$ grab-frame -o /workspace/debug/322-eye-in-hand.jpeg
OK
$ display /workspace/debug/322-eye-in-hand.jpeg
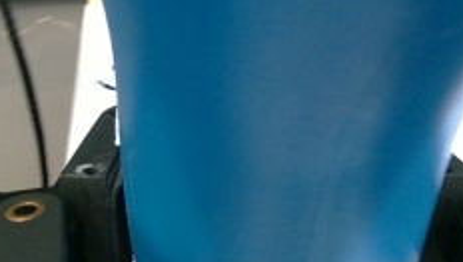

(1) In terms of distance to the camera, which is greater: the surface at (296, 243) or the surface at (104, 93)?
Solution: The surface at (104, 93)
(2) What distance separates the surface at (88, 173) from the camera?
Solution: 7.7 centimetres
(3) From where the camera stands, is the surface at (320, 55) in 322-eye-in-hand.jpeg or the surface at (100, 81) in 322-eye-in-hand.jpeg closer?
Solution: The surface at (320, 55) in 322-eye-in-hand.jpeg
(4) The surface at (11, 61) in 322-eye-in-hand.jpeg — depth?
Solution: 164.7 centimetres
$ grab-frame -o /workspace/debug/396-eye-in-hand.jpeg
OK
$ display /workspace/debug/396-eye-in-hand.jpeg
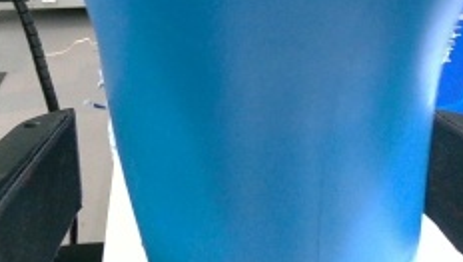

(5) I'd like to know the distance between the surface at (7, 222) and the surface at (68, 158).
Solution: 2.6 centimetres
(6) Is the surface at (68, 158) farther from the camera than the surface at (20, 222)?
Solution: Yes
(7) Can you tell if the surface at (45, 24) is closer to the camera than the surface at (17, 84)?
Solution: No
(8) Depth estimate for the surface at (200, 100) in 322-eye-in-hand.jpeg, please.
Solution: 5.1 centimetres
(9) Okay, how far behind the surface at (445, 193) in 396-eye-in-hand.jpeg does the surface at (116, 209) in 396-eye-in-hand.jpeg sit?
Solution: 26.0 centimetres
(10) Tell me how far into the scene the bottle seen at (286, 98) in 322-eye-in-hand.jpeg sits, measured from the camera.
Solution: 4.9 centimetres
